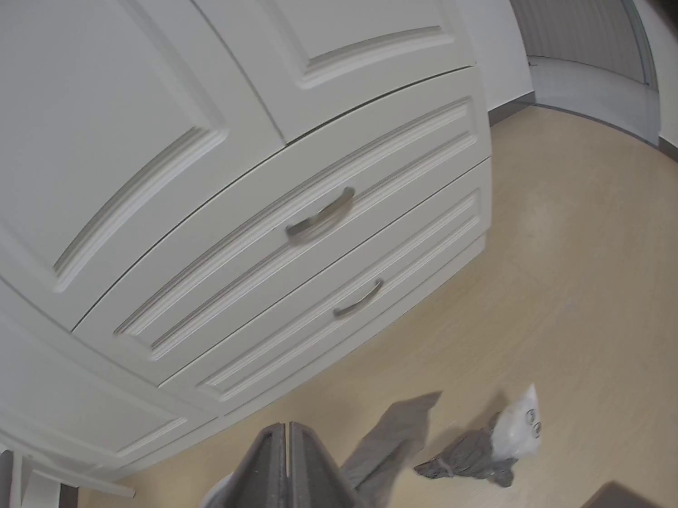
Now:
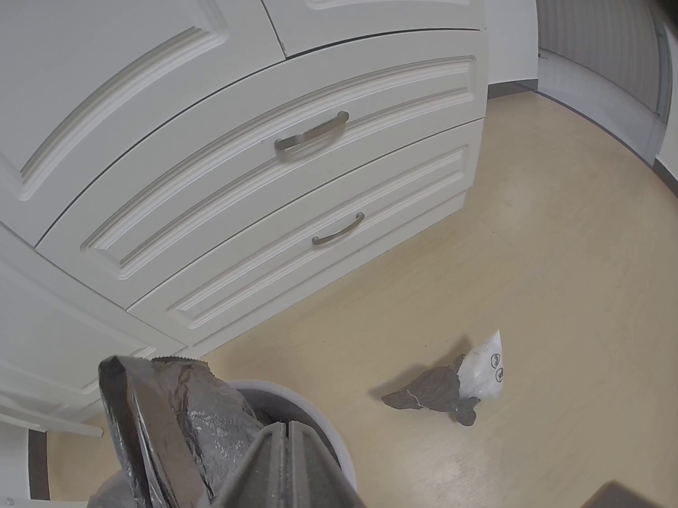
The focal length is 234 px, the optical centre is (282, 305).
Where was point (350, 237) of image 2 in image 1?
[372, 302]
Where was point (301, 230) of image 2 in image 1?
[322, 304]
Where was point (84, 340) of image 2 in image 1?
[118, 410]
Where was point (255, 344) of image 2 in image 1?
[285, 412]
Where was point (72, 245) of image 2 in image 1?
[105, 331]
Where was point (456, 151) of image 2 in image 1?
[468, 198]
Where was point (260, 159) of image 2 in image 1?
[275, 245]
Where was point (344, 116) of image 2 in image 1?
[351, 191]
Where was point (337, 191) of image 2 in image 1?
[353, 262]
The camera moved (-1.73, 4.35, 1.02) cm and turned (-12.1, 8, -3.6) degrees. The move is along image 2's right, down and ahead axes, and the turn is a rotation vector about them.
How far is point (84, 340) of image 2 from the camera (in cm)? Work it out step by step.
Same point in image 1: (118, 410)
Lens distortion: too large to triangulate
Estimated depth: about 37.3 cm
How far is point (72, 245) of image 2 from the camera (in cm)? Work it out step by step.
Same point in image 1: (105, 331)
Lens distortion: too large to triangulate
Estimated depth: about 24.7 cm
